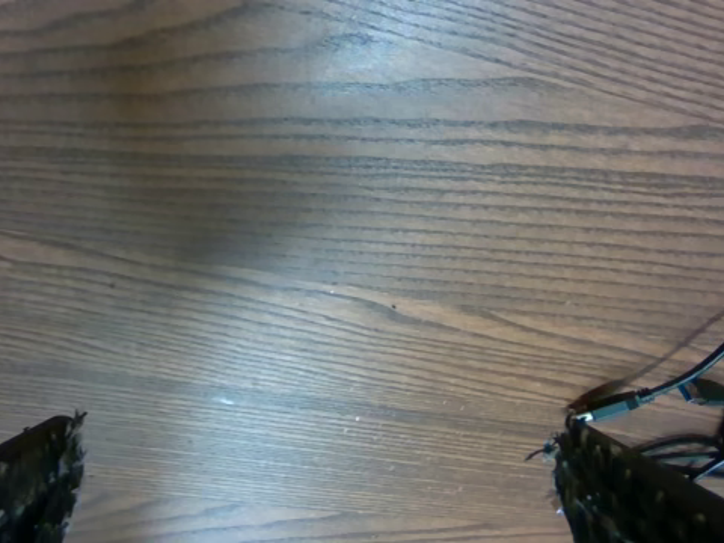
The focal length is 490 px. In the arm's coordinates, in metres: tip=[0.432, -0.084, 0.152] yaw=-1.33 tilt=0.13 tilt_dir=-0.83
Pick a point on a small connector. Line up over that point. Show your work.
Small connector: at (605, 408)
Where the gripper would land: (285, 218)
Error right in the picture ≈ 0.199 m
Error up in the picture ≈ -0.128 m
Picture right, in the arm's axes = (cos(yaw), sin(yaw)) = (cos(-1.33), sin(-1.33)) = (0.238, -0.971)
Picture up, in the arm's axes = (-sin(yaw), cos(yaw)) = (0.971, 0.238)
Move = error right × picture right + error up × picture up = 0.199 × (0.238, -0.971) + (-0.128) × (0.971, 0.238) = (-0.077, -0.224) m
New position = tip + move = (0.432, -0.084) + (-0.077, -0.224) = (0.355, -0.308) m
Length of the move = √((-0.077)² + (-0.224)²) = 0.237 m
Already lined up (within 0.02 m)? 0.237 ≥ 0.02, so no
